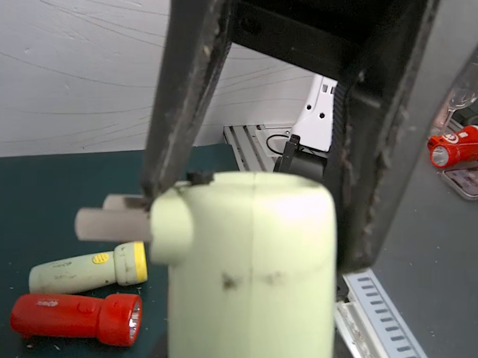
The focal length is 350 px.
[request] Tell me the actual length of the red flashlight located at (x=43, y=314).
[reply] 12.5 cm
